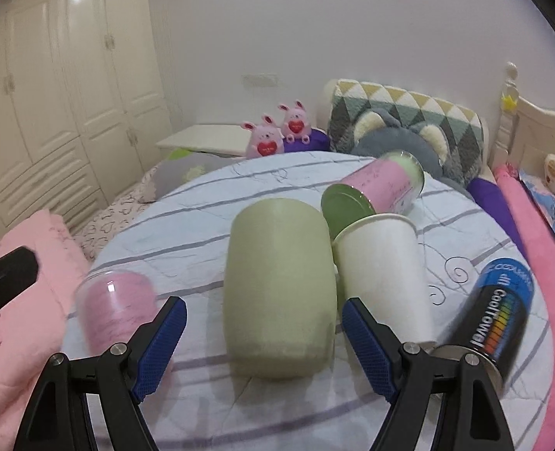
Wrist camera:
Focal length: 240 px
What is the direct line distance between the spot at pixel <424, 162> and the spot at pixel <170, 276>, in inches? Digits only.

31.0

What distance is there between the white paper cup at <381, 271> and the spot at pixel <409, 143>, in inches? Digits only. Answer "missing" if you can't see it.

28.7

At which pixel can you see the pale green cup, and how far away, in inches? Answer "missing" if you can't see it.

<281, 286>, 4.7 in

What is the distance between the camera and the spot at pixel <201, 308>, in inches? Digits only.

7.0

